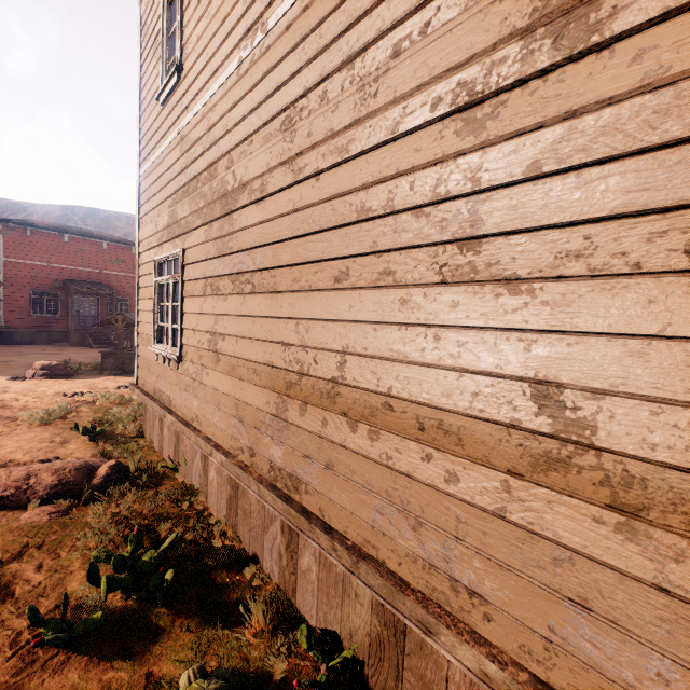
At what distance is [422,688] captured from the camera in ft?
6.66

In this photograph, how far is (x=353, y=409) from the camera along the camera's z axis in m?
2.28

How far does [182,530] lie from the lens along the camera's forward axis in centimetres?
392

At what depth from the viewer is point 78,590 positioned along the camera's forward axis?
9.86 ft

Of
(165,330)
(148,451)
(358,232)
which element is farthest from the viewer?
(148,451)

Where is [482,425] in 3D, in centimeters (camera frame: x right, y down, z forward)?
(65, 38, 164)

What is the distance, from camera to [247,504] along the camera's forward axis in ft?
11.9

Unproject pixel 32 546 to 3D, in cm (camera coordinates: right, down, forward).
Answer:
(-322, 208, 356)

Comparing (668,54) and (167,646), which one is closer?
(668,54)

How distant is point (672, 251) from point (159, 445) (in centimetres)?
692

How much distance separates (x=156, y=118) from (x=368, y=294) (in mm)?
5809

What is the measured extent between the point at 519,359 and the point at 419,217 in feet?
3.03

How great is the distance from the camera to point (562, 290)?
1.39m

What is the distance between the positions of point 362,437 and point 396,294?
0.93 metres

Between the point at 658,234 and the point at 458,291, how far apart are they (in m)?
0.75

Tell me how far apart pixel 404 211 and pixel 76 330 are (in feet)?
87.7

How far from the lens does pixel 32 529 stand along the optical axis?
381 centimetres

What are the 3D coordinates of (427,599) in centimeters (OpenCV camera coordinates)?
(44, 135, 183)

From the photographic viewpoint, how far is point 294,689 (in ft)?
7.64

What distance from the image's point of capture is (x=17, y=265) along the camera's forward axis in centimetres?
2025

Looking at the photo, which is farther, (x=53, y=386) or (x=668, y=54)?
(x=53, y=386)

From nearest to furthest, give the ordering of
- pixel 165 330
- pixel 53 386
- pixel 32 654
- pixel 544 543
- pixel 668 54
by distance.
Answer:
pixel 668 54 → pixel 544 543 → pixel 32 654 → pixel 165 330 → pixel 53 386
